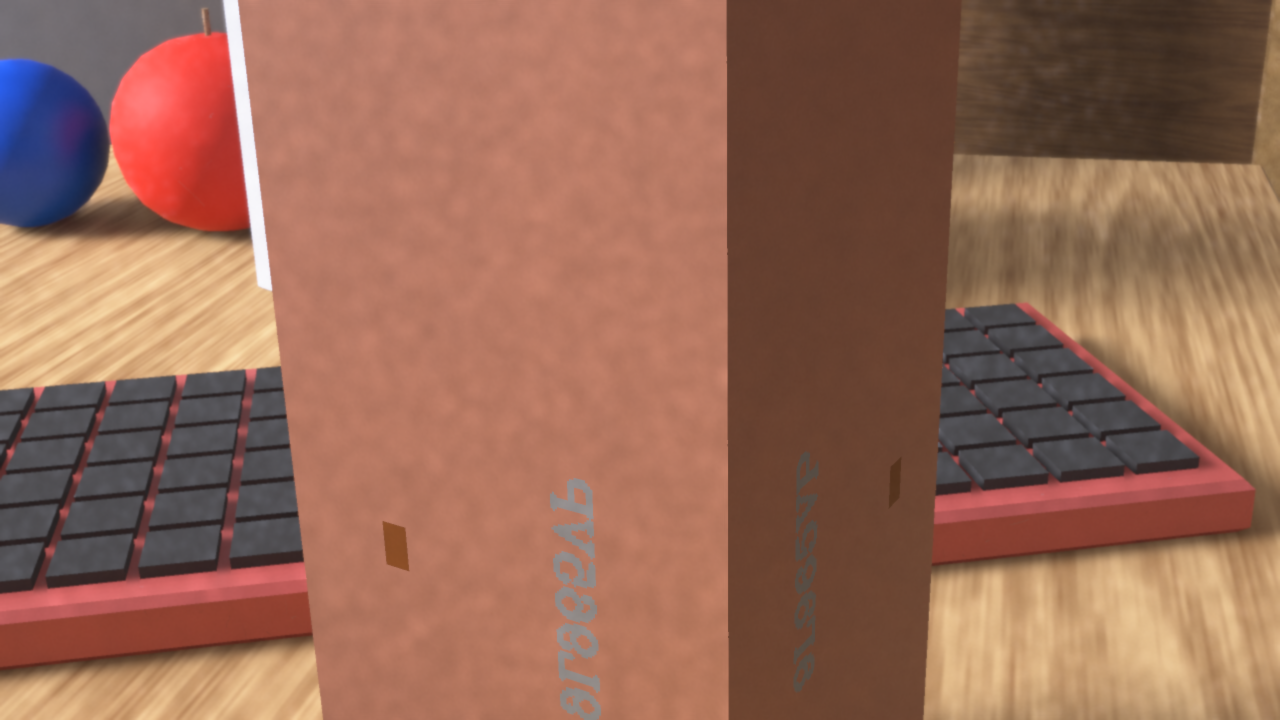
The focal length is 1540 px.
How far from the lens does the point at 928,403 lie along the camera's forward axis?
9.01 inches

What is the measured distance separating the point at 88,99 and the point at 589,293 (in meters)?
0.499

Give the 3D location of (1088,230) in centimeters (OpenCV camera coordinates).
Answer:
(17.2, -5.0, 59.1)

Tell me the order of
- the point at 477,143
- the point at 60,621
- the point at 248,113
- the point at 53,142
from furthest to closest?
the point at 53,142, the point at 248,113, the point at 60,621, the point at 477,143

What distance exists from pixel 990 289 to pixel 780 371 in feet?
1.200

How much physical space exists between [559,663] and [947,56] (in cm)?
9.7

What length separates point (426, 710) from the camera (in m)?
0.216

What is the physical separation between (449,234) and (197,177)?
42.1 centimetres

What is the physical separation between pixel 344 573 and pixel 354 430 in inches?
0.92

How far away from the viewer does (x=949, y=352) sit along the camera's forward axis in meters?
0.433

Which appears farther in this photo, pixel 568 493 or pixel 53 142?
pixel 53 142

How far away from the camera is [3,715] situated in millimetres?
309

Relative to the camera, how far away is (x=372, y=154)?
187mm

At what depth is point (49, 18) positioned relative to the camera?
320.1 cm

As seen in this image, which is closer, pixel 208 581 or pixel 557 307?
pixel 557 307

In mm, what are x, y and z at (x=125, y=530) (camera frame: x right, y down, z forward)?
(-115, 38, 346)

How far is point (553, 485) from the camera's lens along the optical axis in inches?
7.45

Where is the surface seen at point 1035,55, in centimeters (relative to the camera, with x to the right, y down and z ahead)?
(72.3, -55.7, 282.5)

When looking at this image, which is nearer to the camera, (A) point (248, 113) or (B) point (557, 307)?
(B) point (557, 307)

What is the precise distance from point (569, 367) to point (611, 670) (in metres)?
0.041

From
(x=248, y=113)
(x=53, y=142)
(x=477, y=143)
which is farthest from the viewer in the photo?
(x=53, y=142)

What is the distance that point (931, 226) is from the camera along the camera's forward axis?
0.711ft

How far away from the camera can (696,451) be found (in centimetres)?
17.6
